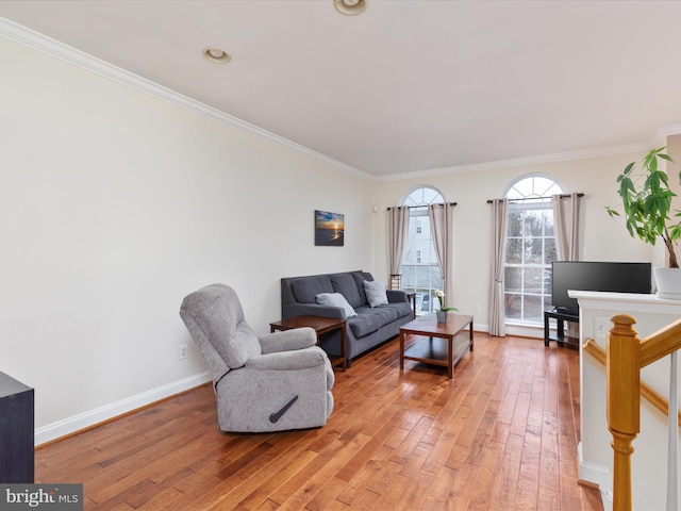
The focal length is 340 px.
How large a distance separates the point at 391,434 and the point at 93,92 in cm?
338

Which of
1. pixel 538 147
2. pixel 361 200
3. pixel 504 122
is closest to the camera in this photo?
pixel 504 122

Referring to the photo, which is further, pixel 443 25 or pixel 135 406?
pixel 135 406

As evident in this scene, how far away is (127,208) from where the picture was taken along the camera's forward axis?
280cm

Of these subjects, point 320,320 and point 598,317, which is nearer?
point 598,317

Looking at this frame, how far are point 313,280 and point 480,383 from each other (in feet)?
7.58

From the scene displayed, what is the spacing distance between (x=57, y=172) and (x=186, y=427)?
2055 mm

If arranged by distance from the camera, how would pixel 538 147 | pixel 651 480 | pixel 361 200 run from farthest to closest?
pixel 361 200 → pixel 538 147 → pixel 651 480

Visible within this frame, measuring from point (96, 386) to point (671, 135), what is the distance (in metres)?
6.26

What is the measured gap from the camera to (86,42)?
2355mm

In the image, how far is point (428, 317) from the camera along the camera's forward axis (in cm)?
447

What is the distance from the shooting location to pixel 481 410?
2.87 m

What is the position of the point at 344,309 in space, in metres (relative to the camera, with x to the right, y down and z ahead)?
(0.04, 0.63, 4.00)

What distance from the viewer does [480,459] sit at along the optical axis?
7.20 feet

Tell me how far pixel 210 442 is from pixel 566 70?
3.85 metres

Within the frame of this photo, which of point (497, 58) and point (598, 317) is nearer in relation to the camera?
point (598, 317)

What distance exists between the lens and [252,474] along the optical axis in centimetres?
203

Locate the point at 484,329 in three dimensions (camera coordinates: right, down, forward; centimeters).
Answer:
(235, 120, 558)

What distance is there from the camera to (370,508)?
69.6 inches

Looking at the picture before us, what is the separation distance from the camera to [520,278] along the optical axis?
541 cm

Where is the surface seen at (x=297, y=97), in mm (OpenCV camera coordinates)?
(-399, -1462, 3172)

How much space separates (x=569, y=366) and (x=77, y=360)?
479 cm

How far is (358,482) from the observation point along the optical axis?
6.44ft
